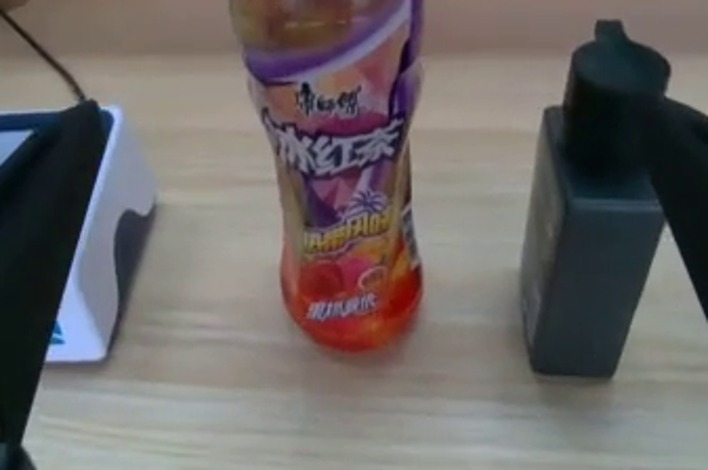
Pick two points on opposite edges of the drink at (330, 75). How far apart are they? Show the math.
True size ≈ 5.7 cm
Endpoints: (246, 75), (421, 75)
Apparent size = 421 - 246 = 175 px
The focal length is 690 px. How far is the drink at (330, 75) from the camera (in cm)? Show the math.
Depth = focal length · true size / apparent size = 690 · 5.7 / 175 = 22.5 cm
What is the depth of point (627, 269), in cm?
23.7
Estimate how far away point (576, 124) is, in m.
0.231
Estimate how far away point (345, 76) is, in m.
0.208
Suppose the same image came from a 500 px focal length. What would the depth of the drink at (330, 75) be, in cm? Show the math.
Depth = focal length · true size / apparent size = 500 · 5.7 / 175 = 16.3 cm
